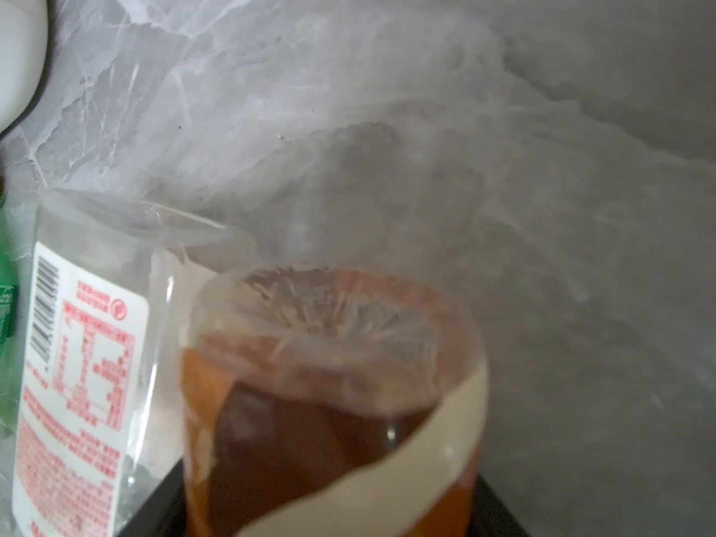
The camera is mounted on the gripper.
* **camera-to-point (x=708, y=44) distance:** 0.080 metres
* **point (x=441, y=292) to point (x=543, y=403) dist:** 0.036 metres
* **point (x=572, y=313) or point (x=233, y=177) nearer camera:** point (x=572, y=313)
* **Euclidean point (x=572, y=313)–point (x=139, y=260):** 0.109 metres
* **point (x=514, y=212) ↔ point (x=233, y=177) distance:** 0.092 metres
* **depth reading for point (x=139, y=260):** 0.081 metres
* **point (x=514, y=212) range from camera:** 0.093 metres
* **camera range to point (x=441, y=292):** 0.100 metres
